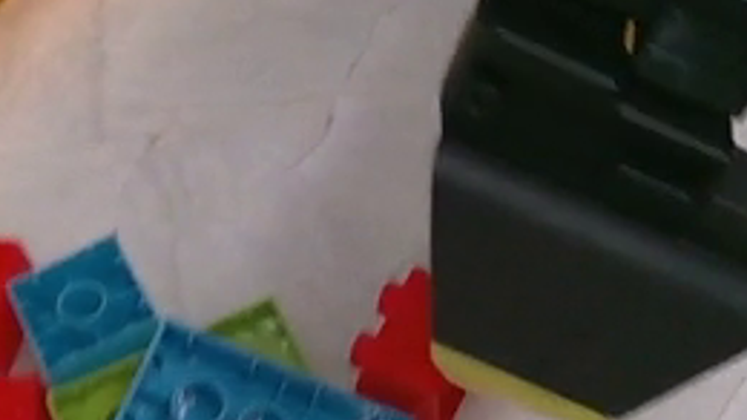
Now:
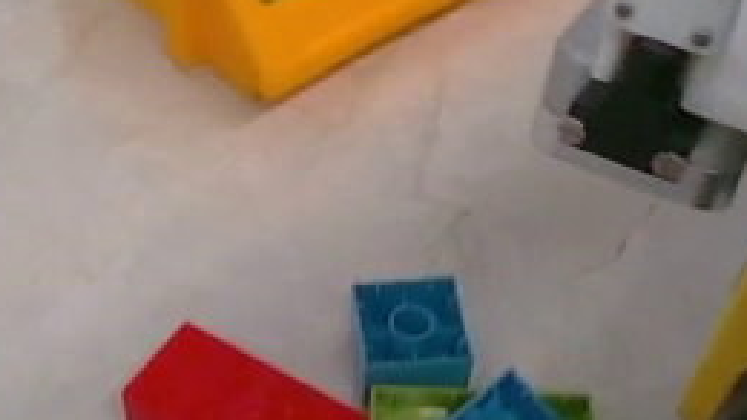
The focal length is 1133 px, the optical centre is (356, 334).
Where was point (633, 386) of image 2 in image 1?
[372, 274]
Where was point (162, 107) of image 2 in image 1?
out of view
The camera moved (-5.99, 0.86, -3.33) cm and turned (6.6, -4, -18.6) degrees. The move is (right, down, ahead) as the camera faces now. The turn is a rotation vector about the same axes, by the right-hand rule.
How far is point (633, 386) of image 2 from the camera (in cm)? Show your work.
In image 1: (372, 274)
Lens distortion: small
With the camera's turn undone = (372, 274) rotated by (-6.6, 4, 18.6) degrees = (447, 424)
Shift in x = 447 - 633 = -186 px
Pixels from centre = 447 - 356 = 91 px
Depth = (focal length * move right - pixels from centre * move ahead) / shift = (1133 * (-5.99) - 91 * (-3.33)) / (-186) = (-6786.67 - (-303.03)) / (-186) = -6483.64 / (-186) = 34.9 cm
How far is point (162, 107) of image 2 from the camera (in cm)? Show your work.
In image 1: out of view, so can't triangulate
Depth: about 41.7 cm
